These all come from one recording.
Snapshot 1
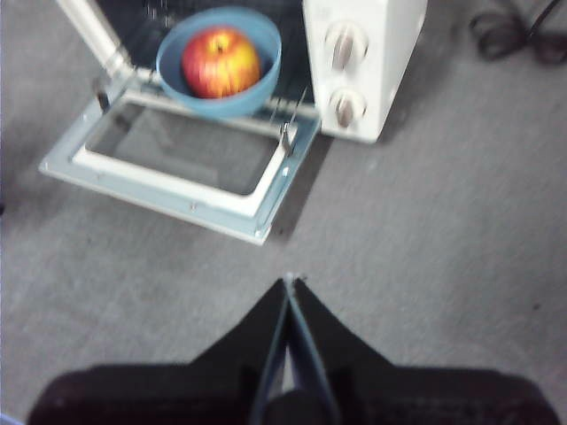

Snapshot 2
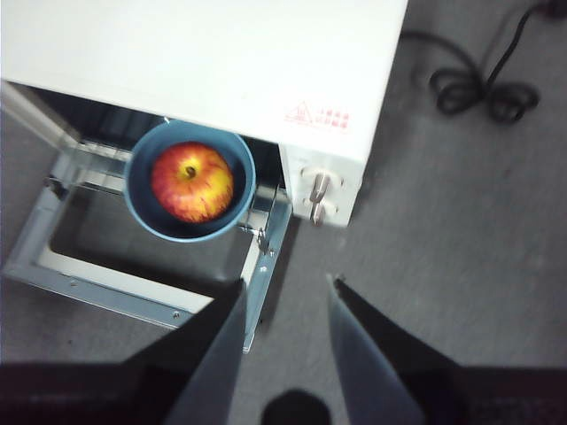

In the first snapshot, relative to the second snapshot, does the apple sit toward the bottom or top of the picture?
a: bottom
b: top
b
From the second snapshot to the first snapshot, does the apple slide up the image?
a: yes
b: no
a
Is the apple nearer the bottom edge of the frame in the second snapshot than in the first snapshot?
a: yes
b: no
a
